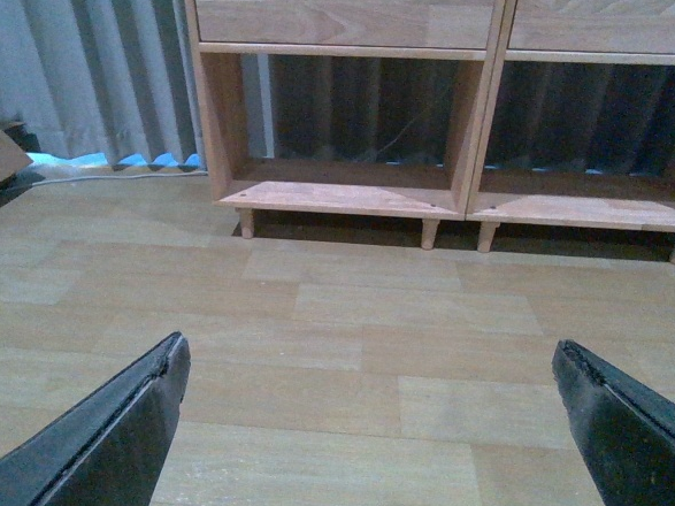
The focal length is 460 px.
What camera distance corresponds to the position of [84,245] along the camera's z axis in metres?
1.15

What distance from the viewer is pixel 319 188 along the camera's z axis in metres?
1.20

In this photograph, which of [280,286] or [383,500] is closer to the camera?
[383,500]

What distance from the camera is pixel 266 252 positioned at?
3.754 feet

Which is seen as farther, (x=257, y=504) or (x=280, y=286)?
(x=280, y=286)

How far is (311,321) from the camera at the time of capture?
93.2cm

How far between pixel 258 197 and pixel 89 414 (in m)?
1.09

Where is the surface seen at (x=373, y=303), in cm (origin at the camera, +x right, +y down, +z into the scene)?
(7.6, 10.7, 98.7)

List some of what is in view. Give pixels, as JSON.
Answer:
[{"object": "shelf", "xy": [353, 199]}]

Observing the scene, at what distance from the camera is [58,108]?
140.2 centimetres

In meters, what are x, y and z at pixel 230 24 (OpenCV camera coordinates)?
(-0.207, -0.441, 0.881)

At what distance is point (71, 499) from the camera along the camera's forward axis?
2.47 inches

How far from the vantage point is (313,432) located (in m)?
0.71

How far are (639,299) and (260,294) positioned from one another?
2.737 ft

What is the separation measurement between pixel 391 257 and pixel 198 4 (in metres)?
0.69

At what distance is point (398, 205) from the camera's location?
112.7cm

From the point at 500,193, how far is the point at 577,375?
3.827ft

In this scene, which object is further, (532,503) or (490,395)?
(490,395)
